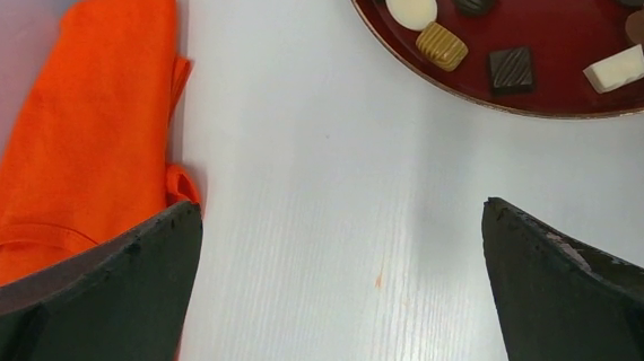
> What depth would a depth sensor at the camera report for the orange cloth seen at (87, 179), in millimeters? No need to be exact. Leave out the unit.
375
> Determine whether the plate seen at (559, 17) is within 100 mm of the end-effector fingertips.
No
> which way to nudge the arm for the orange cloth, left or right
left
